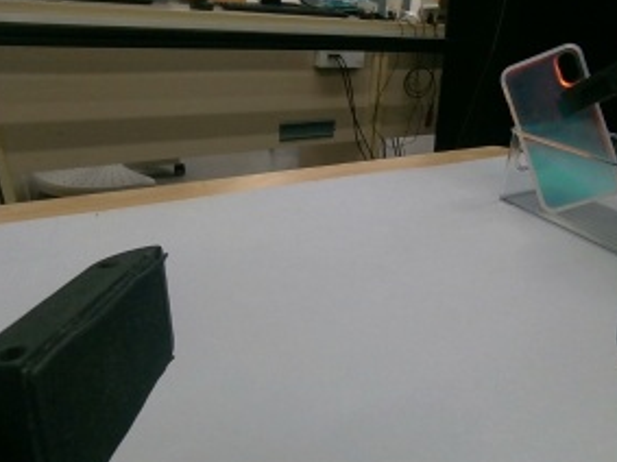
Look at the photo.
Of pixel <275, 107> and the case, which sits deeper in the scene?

pixel <275, 107>

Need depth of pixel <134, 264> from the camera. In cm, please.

8.6

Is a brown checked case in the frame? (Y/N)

N.

